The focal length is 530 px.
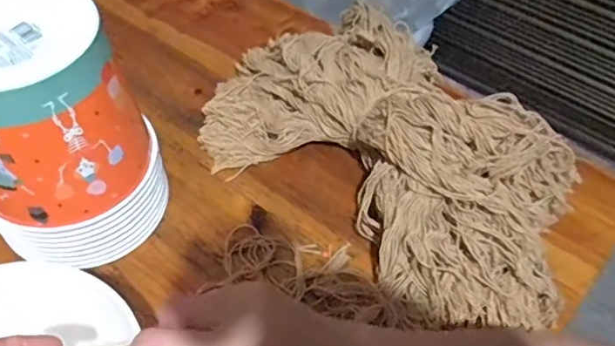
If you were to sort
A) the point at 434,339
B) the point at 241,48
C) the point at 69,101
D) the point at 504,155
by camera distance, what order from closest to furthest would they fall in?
the point at 434,339, the point at 69,101, the point at 504,155, the point at 241,48

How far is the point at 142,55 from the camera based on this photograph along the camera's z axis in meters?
0.67

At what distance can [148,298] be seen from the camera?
18.27 inches

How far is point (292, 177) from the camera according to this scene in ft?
1.84

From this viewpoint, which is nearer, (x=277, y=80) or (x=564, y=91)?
(x=277, y=80)

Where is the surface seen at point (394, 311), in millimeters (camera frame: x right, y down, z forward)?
(74, 120, 453)

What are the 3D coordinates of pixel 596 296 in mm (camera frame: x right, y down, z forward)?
(673, 294, 1267)

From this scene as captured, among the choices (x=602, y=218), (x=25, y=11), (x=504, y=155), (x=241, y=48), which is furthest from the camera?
(x=241, y=48)

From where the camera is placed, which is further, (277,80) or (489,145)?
(277,80)

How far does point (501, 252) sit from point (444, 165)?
91 mm

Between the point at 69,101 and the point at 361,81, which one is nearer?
the point at 69,101

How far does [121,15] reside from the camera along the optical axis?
706 mm

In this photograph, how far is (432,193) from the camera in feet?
1.59

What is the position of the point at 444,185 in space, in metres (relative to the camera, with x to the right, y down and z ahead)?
(0.120, 0.012, 0.478)

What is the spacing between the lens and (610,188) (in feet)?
1.83

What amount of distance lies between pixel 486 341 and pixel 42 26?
15.02 inches

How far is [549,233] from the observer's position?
53.0 cm

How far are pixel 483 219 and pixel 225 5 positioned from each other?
1.537 ft

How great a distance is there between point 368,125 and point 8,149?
0.32 m

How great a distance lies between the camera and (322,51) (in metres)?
0.58

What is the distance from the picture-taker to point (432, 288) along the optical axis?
0.46 metres

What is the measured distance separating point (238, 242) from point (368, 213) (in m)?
0.13

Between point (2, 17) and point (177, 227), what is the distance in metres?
0.23
